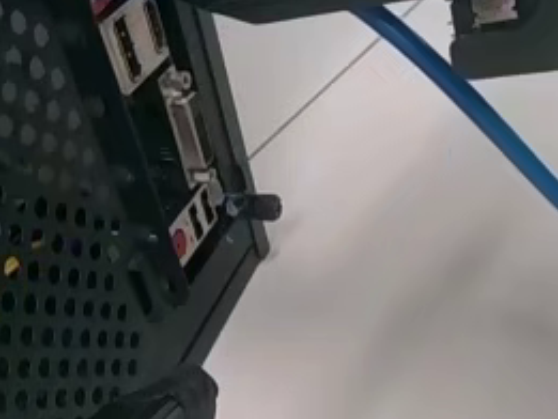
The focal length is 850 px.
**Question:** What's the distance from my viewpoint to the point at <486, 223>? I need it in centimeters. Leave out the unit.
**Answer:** 29.4

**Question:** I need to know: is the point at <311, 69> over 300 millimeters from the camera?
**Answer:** yep

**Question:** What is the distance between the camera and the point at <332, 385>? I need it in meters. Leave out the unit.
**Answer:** 0.251

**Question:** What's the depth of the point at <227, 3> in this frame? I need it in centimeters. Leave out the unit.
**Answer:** 18.7

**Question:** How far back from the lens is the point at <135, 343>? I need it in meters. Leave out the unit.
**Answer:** 0.231

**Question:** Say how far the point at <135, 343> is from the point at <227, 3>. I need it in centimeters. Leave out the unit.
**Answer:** 9.5

